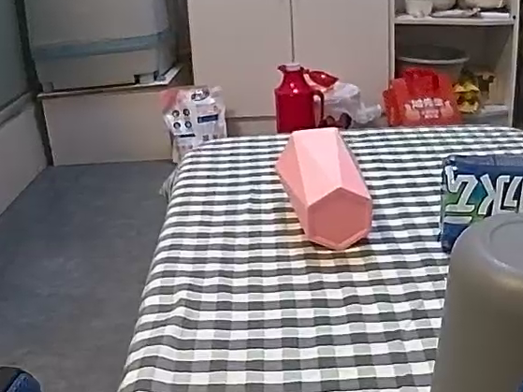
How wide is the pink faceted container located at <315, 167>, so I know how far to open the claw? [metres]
0.053 metres.
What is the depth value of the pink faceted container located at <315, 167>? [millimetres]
427 millimetres.
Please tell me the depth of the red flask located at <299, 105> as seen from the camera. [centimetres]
167.7 centimetres.
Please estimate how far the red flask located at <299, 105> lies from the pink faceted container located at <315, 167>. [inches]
50.4 inches.
